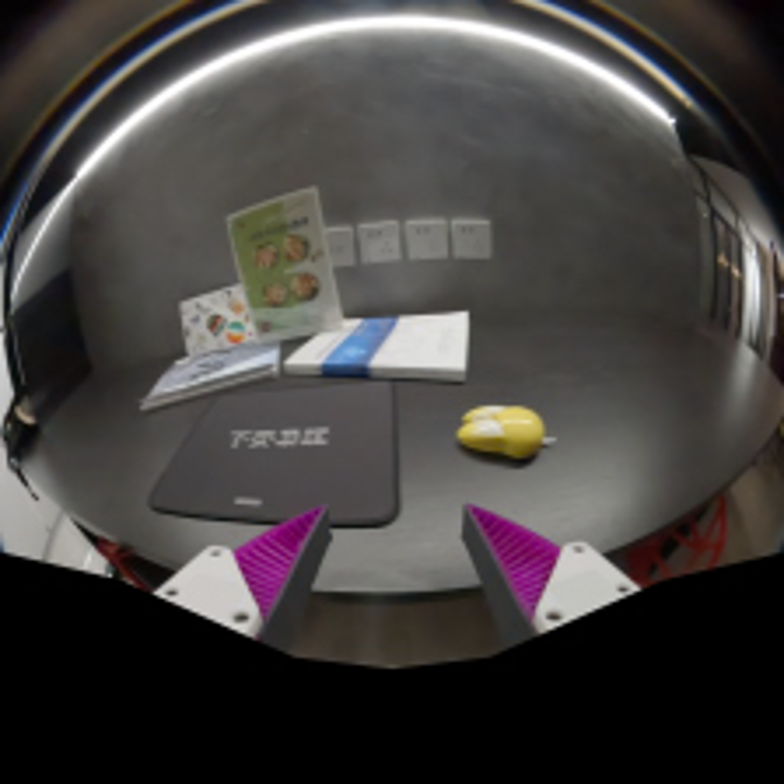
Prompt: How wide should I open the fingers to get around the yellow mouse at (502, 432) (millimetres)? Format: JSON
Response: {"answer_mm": 48}

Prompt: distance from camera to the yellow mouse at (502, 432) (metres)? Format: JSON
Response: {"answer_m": 0.292}

